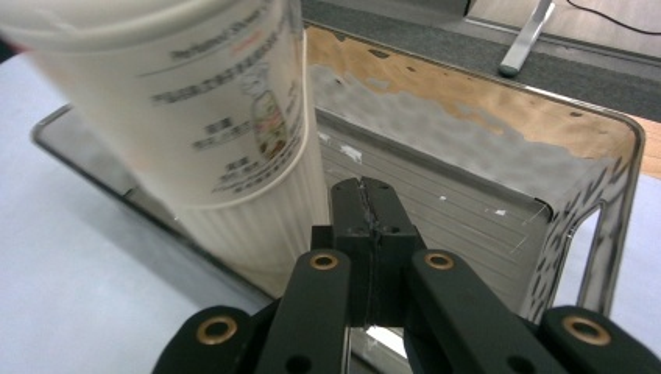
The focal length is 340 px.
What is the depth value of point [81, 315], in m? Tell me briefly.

The camera sees point [81, 315] at a depth of 0.197 m.

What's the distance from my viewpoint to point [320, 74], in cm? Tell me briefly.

The depth of point [320, 74] is 24.7 cm.

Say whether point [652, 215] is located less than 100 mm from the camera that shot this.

nope

